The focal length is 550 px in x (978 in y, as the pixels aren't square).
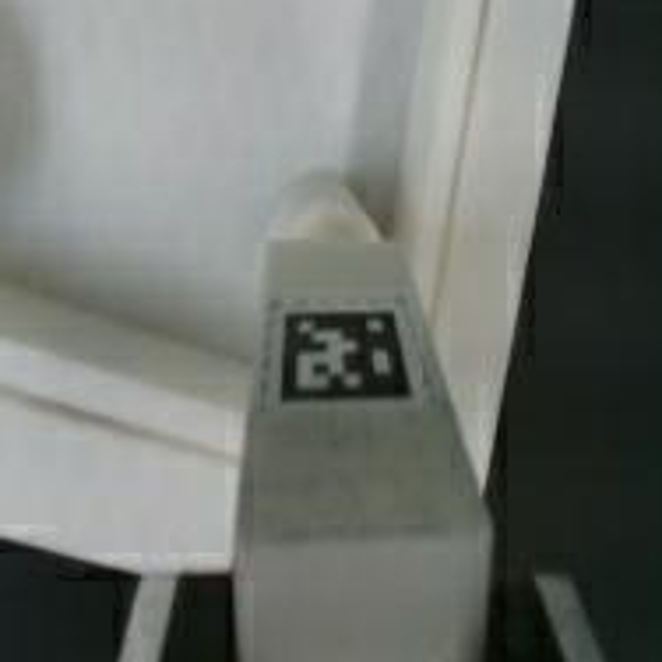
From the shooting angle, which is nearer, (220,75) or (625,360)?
(220,75)

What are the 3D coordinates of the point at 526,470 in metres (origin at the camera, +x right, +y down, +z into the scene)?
(0.064, 0.025, 0.184)

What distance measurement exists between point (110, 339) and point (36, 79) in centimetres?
4.4

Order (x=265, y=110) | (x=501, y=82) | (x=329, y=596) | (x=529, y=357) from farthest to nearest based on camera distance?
(x=529, y=357)
(x=265, y=110)
(x=501, y=82)
(x=329, y=596)

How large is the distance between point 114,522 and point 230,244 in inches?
2.07

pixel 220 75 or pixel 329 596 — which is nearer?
pixel 329 596

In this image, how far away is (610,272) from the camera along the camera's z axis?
0.582 feet

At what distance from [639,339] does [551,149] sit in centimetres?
4.8

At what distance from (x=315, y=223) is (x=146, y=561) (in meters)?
0.066

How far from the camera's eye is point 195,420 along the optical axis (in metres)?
0.140

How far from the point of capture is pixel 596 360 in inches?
7.13

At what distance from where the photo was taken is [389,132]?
0.160 m

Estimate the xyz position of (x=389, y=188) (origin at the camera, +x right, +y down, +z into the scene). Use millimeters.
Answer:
(17, -24, 163)

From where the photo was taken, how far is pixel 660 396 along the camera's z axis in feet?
0.610

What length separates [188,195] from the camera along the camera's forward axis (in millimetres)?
156

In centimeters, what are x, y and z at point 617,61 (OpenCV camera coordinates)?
(8.5, -4.5, 16.8)

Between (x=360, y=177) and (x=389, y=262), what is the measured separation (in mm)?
62

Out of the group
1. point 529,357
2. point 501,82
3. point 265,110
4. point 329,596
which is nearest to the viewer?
point 329,596

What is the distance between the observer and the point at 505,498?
0.604 ft

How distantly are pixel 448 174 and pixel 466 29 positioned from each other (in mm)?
19

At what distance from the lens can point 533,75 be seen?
0.136 m

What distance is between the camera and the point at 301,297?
93mm

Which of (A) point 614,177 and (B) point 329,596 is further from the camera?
(A) point 614,177
